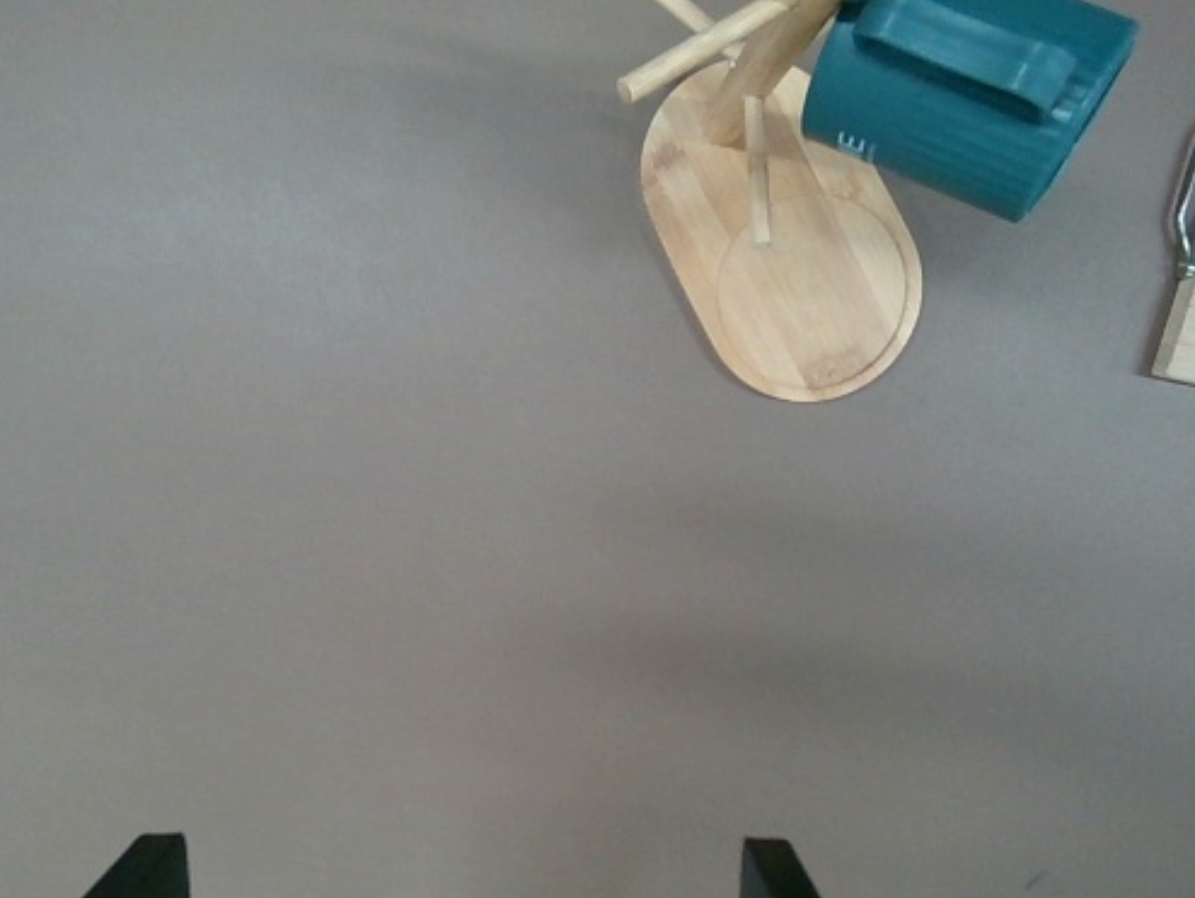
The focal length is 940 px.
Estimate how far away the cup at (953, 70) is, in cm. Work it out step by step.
Actual span ≈ 9.9 cm
Edge pixels: (834, 20), (1086, 127)
Apparent span = √((1086 − 834)² + (127 − 20)²) = 274 px
Depth = focal length × actual span / apparent span = 940 × 9.9 / 274 = 34.0 cm
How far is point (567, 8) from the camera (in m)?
0.573
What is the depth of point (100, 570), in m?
0.651
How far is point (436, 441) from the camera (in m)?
0.625
